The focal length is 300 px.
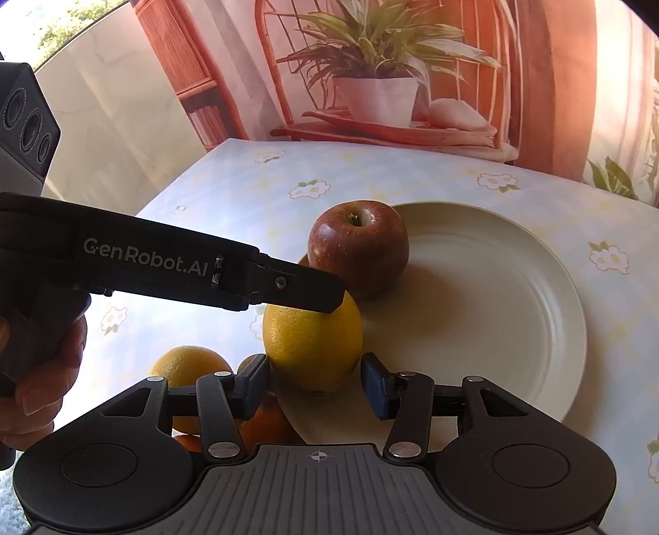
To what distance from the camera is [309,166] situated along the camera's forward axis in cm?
36.7

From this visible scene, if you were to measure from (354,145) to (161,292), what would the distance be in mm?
355

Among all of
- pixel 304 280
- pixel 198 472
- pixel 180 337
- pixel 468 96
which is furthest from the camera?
pixel 468 96

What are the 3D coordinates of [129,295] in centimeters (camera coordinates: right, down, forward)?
(-22.0, 1.0, 32.1)

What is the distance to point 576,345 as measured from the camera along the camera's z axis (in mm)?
122

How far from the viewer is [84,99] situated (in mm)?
607

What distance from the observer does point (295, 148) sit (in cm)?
41.6

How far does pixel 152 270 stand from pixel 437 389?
101 mm

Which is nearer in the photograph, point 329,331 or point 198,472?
point 198,472

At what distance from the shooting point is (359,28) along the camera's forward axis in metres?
0.315

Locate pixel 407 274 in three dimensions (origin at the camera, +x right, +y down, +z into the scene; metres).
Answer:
(0.067, -0.009, 0.216)

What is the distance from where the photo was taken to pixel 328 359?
12.7cm

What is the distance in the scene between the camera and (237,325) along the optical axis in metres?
0.249

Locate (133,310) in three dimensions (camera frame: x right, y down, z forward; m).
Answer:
(-0.203, 0.026, 0.302)

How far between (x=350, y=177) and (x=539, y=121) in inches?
11.20

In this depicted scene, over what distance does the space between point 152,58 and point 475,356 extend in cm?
103.6

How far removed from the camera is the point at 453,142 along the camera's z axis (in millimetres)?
390

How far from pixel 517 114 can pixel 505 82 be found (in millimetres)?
49

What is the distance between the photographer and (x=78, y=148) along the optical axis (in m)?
0.685

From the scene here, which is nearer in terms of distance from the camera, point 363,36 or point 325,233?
point 325,233

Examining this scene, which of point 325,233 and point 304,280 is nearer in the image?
point 304,280

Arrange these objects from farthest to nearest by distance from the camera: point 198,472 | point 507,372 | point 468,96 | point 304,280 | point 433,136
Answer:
1. point 433,136
2. point 468,96
3. point 507,372
4. point 304,280
5. point 198,472

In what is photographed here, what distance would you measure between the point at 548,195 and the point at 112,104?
1.070 m
